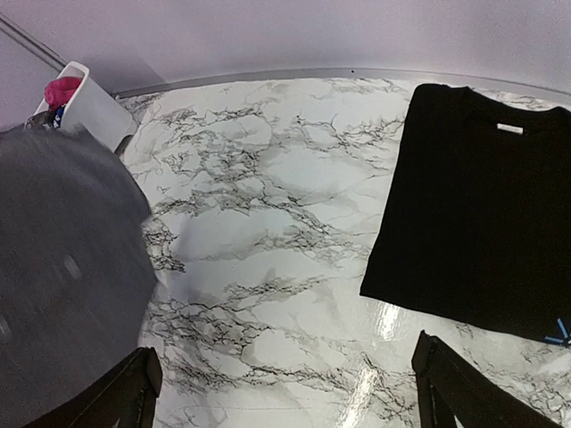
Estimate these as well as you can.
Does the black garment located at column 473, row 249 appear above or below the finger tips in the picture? Above
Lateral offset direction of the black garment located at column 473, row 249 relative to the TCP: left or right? Right
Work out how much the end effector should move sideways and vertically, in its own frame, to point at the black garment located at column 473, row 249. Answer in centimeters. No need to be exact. Right 19 cm / down 5 cm
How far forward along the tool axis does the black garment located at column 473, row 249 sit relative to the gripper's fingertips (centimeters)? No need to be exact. 15 cm
